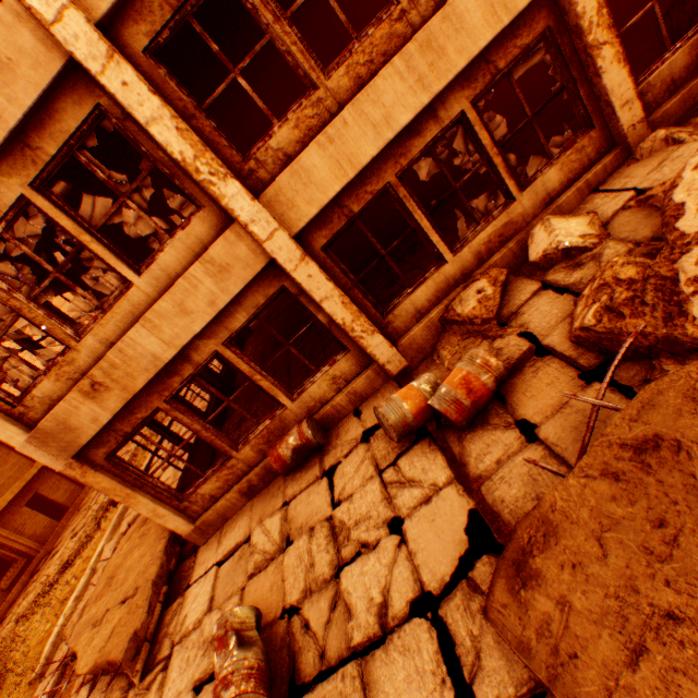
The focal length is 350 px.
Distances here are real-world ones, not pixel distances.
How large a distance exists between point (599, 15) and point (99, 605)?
12572mm

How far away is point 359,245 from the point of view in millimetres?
12672

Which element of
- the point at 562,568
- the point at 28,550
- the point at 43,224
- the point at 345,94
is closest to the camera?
the point at 562,568

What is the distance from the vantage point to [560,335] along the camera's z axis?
162 inches

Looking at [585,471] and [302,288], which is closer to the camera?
[585,471]

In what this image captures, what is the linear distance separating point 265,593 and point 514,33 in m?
8.08

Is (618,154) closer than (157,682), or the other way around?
(157,682)

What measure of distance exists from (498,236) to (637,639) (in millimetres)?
5201

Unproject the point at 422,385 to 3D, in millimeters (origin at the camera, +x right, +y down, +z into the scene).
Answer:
(945, 469, 4480)

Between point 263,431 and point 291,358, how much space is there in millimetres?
3389

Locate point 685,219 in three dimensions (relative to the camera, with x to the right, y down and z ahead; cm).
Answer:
(312, -120, 324)

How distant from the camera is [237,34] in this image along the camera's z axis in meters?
7.07

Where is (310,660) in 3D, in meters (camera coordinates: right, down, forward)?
(-0.39, 3.15, 3.53)

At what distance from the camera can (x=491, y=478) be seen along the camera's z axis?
3703mm

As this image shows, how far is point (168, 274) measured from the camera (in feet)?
16.3

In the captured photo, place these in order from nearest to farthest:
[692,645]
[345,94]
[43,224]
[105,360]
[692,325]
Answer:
1. [692,645]
2. [692,325]
3. [345,94]
4. [105,360]
5. [43,224]

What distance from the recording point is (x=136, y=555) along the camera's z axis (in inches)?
283

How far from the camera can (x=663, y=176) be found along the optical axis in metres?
4.50

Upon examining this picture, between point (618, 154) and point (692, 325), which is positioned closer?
point (692, 325)

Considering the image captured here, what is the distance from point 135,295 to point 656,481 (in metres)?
5.83

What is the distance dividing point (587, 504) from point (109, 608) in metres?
8.12

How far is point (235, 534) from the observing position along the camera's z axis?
19.8ft

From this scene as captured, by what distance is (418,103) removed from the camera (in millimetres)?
4625
